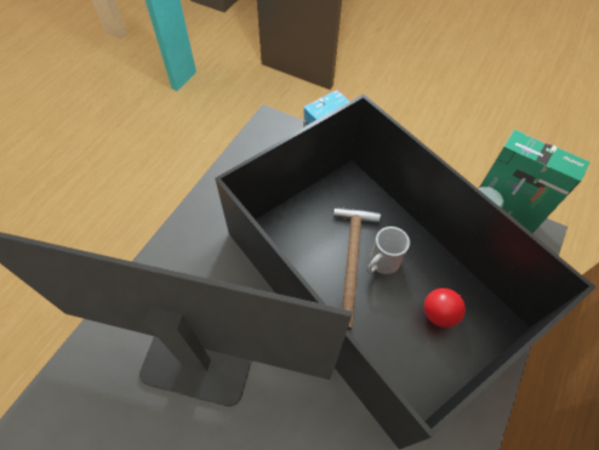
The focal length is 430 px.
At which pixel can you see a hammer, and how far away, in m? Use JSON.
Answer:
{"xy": [353, 251], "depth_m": 1.010}

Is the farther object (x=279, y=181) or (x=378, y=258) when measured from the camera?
(x=279, y=181)

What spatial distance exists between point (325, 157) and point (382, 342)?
0.464 metres

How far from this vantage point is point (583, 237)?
190.1 cm

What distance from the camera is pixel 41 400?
2.782 ft

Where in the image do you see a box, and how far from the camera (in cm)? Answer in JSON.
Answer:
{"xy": [534, 177], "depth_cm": 92.8}

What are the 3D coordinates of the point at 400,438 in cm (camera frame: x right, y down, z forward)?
(18.1, 38.1, 76.5)

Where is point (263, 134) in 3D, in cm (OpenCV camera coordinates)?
(-10.2, -25.7, 124.1)

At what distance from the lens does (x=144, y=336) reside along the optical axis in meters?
0.923

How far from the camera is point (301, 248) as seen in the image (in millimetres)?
1043

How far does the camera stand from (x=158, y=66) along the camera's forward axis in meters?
2.466

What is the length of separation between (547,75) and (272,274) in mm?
2262

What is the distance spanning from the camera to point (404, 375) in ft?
2.909

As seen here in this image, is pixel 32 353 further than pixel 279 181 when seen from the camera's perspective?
Yes

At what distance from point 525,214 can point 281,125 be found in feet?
2.199

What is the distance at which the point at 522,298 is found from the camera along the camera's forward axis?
3.019ft

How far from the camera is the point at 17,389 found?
1.520m

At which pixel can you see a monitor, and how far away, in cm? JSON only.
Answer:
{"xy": [177, 315], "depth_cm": 65.9}

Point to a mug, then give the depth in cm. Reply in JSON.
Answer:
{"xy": [389, 244], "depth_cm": 102.6}

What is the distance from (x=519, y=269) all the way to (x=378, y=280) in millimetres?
285
